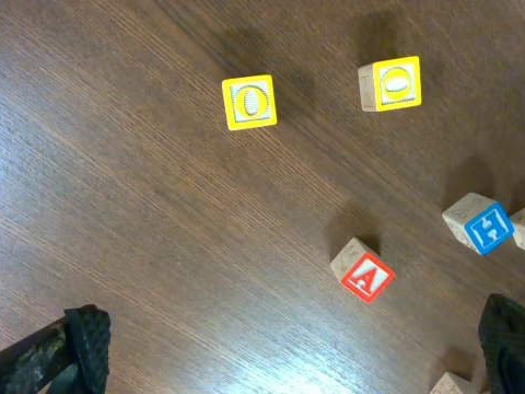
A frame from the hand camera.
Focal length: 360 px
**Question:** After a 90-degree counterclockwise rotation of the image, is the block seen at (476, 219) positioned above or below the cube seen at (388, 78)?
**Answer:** above

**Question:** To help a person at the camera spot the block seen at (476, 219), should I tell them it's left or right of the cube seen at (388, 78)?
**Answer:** right

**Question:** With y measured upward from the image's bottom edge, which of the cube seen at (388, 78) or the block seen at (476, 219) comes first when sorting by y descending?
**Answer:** the cube

